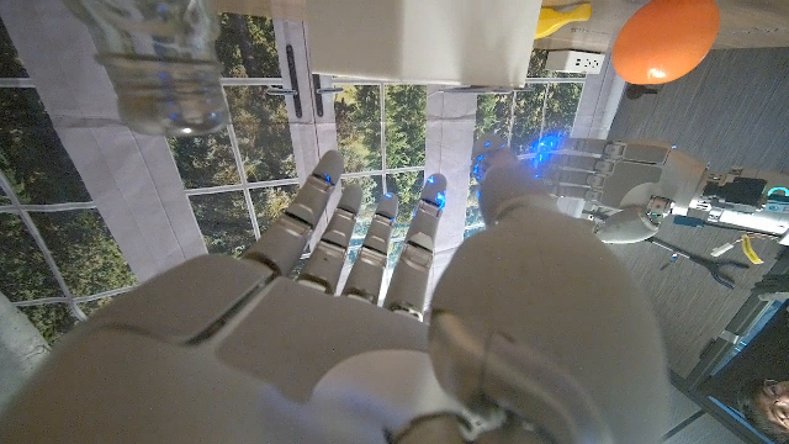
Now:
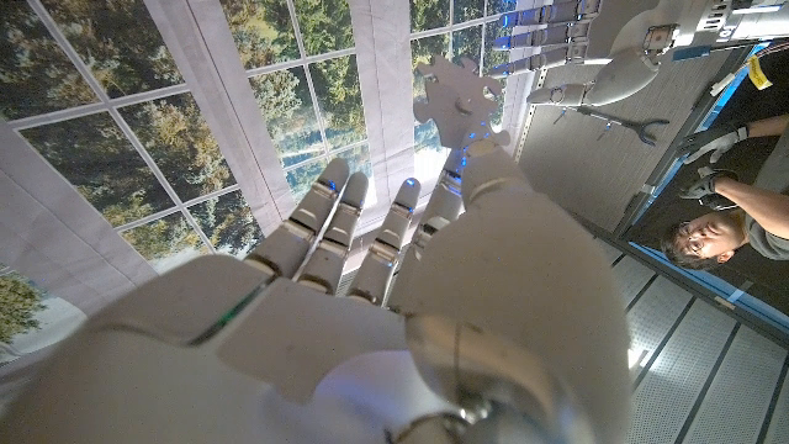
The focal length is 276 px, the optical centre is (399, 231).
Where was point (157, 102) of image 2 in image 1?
[275, 188]
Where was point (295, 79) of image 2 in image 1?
[374, 183]
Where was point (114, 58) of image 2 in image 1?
[259, 158]
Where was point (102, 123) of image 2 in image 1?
[236, 197]
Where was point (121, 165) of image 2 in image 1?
[236, 226]
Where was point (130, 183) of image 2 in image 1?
[237, 239]
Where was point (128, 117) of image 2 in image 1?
[253, 195]
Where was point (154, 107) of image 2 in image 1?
[272, 191]
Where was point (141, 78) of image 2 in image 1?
[271, 172]
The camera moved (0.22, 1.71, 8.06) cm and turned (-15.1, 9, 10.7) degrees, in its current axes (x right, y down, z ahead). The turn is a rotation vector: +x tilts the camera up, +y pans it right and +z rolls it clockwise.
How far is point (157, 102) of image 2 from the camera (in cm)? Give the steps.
In image 1: (275, 188)
Lens distortion: small, but non-square pixels can throw off triangulation
Depth: about 47.7 cm
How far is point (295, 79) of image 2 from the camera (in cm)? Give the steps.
In image 1: (374, 183)
Lens distortion: small, but non-square pixels can throw off triangulation
Depth: about 57.5 cm
